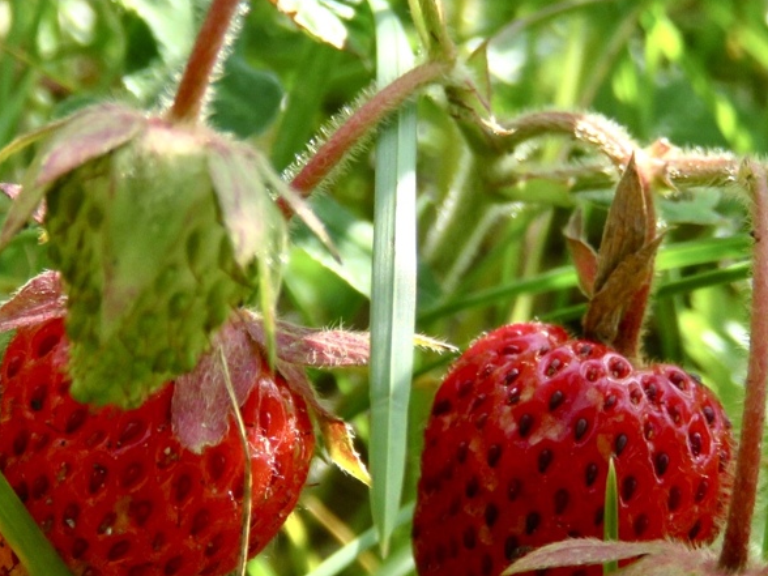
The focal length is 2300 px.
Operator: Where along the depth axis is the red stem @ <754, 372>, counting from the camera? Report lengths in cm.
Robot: 11.9 centimetres
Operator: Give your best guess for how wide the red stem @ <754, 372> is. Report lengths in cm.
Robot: 0.1 centimetres
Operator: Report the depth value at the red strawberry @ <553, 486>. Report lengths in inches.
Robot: 5.0 inches
